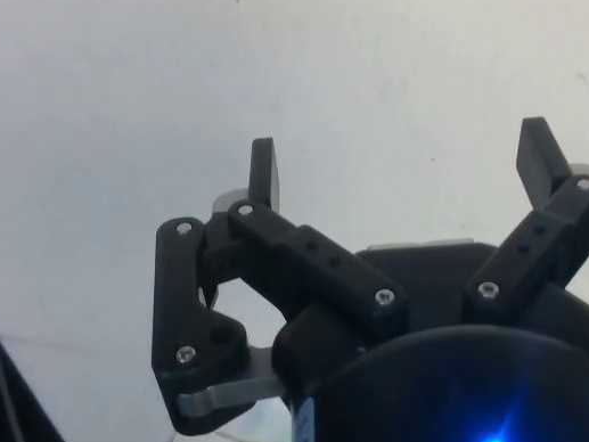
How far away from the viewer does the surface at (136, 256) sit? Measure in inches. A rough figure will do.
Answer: 25
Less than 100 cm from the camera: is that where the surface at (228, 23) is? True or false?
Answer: True
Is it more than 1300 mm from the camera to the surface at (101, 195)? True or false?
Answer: False
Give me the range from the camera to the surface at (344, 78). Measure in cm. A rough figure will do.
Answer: 51
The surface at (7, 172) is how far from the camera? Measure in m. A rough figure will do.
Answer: 0.56
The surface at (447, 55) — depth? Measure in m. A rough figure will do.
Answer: 0.50
